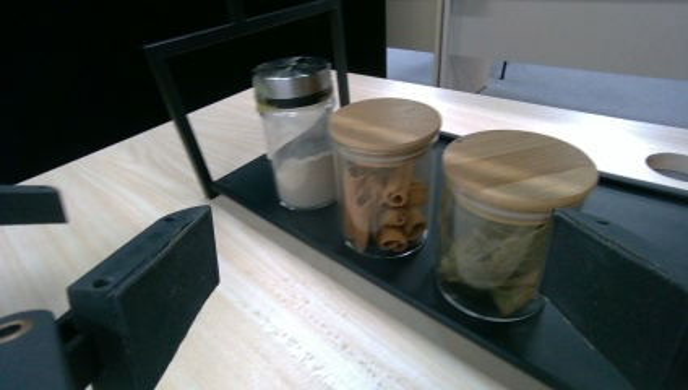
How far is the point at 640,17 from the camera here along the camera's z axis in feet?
3.944

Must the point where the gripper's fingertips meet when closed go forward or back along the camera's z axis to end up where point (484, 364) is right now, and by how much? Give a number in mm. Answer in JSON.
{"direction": "forward", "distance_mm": 84}

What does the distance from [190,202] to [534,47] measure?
5.200 ft

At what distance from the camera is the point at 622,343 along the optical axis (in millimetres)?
72

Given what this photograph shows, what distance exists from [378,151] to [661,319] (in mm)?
167

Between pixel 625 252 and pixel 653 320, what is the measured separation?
1.3 cm

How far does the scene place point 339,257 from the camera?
269 millimetres

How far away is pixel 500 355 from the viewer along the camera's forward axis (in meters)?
0.199

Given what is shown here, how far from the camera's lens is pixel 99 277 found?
0.199 ft

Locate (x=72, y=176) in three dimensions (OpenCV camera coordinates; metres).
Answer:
(-0.326, -0.023, 0.421)

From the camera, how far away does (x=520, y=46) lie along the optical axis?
149.3 cm

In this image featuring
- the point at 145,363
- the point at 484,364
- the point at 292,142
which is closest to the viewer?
the point at 145,363

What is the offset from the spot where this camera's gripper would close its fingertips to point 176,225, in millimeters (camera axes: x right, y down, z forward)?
(-46, 0, -33)

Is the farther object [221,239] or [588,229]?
[221,239]

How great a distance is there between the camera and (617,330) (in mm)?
73

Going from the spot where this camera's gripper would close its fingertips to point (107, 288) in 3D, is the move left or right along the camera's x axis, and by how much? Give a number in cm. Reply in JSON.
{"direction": "left", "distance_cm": 4.7}

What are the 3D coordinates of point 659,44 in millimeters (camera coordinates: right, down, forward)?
(1082, -515, 1203)

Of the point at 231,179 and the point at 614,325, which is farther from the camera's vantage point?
the point at 231,179

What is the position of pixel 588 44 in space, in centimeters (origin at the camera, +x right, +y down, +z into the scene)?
(93.3, -57.3, 133.4)

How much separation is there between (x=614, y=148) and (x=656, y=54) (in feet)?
3.960

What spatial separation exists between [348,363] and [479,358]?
0.246 ft

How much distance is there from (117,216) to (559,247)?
0.375m

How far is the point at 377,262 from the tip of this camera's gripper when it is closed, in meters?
0.164

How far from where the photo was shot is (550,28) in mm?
1387

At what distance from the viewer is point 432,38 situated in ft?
5.729

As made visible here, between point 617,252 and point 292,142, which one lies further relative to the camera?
point 292,142

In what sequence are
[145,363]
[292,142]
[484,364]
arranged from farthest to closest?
1. [292,142]
2. [484,364]
3. [145,363]
